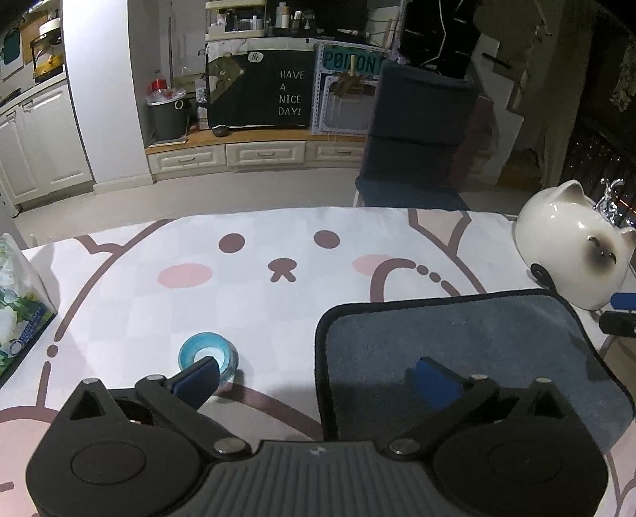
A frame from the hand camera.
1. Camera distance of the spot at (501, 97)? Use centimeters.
142.4
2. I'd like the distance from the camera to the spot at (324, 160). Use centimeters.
175.4
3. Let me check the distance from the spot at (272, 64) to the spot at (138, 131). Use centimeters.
85.5
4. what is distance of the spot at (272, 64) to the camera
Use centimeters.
127.8
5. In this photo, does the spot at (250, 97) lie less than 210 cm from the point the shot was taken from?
Yes.
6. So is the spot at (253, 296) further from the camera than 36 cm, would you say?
No.
